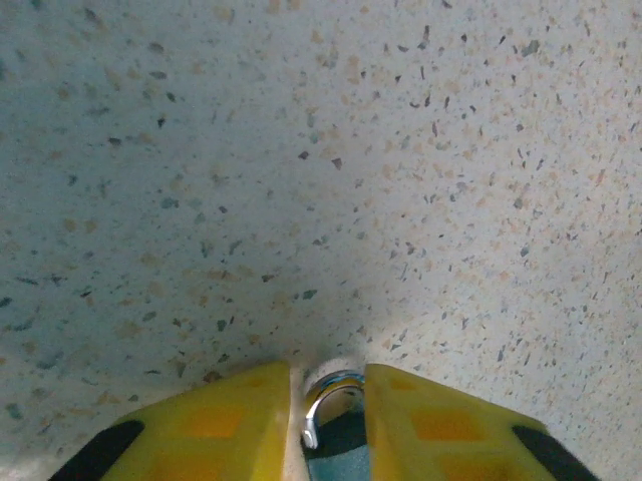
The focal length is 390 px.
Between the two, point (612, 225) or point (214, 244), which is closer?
point (214, 244)

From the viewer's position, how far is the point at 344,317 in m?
0.10

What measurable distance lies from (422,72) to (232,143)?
0.165 feet

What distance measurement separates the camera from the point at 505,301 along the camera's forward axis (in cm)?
12.8

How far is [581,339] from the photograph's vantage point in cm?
15.7

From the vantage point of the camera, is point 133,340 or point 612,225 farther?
point 612,225

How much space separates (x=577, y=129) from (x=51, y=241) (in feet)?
0.48

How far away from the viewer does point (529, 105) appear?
11.4cm

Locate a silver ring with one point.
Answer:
(323,394)

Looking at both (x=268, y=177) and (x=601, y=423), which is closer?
(x=268, y=177)

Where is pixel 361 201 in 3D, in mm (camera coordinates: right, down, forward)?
(10, -9, 94)

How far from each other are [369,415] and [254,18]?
8.4 cm

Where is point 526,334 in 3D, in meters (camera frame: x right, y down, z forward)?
(0.073, 0.034, 0.138)

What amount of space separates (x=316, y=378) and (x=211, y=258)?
4.3cm

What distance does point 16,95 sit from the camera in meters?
0.06

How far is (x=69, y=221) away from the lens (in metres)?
0.07

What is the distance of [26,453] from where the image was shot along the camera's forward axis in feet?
0.24

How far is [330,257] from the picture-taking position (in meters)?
0.09
